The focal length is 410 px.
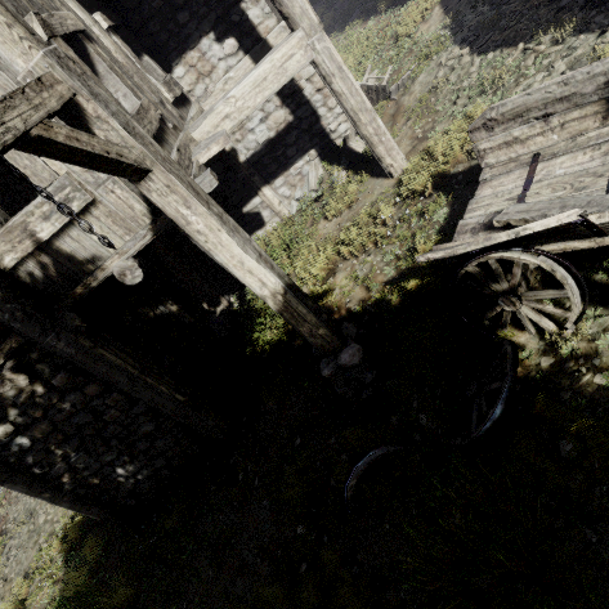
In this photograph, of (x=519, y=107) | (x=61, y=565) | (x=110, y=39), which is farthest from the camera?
(x=61, y=565)

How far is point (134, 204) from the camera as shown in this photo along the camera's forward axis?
15.7 ft

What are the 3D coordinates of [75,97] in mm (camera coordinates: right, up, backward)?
(-1563, 1421, -3004)

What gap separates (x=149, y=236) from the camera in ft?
15.8

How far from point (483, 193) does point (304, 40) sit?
11.9 ft

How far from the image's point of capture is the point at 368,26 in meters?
12.7

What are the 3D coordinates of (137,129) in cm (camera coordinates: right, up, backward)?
(-128, 135, -334)

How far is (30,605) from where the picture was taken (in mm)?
8706

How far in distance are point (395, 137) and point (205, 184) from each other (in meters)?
4.91

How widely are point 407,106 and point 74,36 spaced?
5846 millimetres

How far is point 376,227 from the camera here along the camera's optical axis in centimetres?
708

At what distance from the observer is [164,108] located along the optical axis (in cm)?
650

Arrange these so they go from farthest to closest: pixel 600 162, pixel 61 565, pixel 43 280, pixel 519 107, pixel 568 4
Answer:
1. pixel 61 565
2. pixel 568 4
3. pixel 43 280
4. pixel 519 107
5. pixel 600 162

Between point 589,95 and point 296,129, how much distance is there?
6155 mm

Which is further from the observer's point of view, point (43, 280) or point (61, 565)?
point (61, 565)

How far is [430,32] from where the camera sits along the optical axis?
946 centimetres

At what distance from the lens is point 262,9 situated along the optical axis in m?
7.81

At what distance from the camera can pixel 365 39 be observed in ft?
40.2

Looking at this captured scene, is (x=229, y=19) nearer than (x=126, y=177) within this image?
No

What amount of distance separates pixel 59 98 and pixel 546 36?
7.13 m

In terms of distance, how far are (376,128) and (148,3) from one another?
4.56 meters

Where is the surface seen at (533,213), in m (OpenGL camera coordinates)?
(2.16, 0.85, -3.74)
